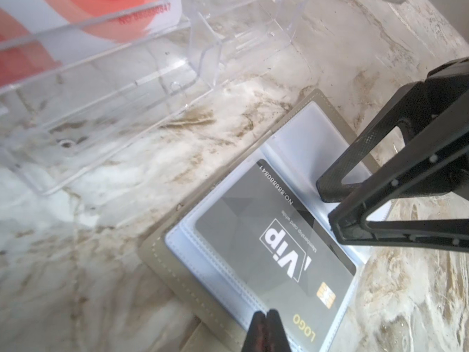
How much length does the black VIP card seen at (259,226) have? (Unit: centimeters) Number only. 8.7
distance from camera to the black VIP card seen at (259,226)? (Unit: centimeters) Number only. 12.7
